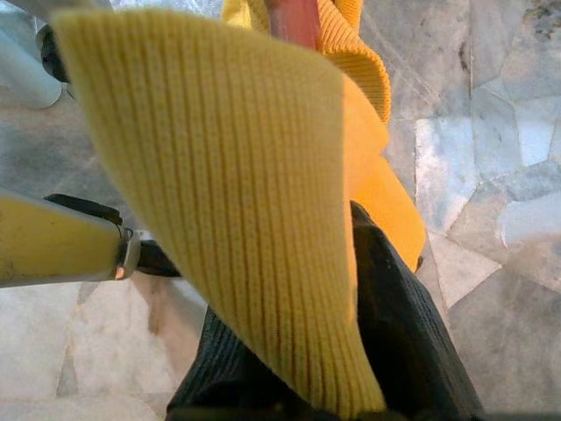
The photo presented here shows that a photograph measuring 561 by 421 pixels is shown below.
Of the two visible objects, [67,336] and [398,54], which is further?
[398,54]

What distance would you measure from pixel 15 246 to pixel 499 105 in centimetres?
100.9

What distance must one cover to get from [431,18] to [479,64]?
170 mm

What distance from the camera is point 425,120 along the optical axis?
848 mm

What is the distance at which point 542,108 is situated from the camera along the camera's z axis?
896 millimetres

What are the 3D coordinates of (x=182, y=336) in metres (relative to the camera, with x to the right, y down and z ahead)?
(-0.194, 0.253, 0.694)

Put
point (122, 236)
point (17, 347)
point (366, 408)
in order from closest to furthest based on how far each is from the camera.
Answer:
point (366, 408)
point (122, 236)
point (17, 347)

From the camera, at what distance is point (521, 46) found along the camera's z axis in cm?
93.0

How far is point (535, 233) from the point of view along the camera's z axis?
2.704 ft

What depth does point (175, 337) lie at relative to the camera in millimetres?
693

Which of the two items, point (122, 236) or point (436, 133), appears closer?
point (122, 236)

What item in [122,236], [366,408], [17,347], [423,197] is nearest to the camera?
[366,408]

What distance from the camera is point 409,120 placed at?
2.765 feet

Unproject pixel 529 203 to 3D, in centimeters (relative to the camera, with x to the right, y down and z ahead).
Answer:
(59.0, -1.1, 83.8)

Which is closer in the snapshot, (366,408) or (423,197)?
(366,408)

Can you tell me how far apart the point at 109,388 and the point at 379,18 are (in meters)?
1.029

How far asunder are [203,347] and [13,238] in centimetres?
26.2

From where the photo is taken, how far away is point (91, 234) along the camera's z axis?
349 mm

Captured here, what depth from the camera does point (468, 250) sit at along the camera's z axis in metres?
0.797

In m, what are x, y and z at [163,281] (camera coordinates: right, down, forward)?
(-0.236, 0.149, 0.708)

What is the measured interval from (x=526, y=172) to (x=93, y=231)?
0.934 meters

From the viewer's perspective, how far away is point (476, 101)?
87.7 centimetres

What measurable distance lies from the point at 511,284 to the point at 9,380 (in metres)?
1.039
